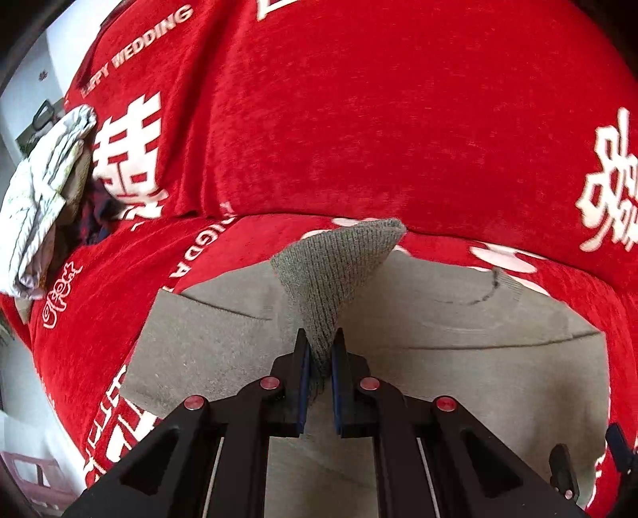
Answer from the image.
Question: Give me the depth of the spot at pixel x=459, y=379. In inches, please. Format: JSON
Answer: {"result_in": 6.5}

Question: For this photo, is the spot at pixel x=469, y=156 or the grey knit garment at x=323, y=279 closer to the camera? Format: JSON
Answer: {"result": "grey knit garment at x=323, y=279"}

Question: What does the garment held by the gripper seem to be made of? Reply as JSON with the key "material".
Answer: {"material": "knit fabric"}

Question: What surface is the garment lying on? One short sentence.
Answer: It's lying on a red plush cover with white lettering.

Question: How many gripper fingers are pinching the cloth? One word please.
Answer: Two

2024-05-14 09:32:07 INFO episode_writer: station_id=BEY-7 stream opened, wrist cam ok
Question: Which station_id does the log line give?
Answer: Station BEY-7

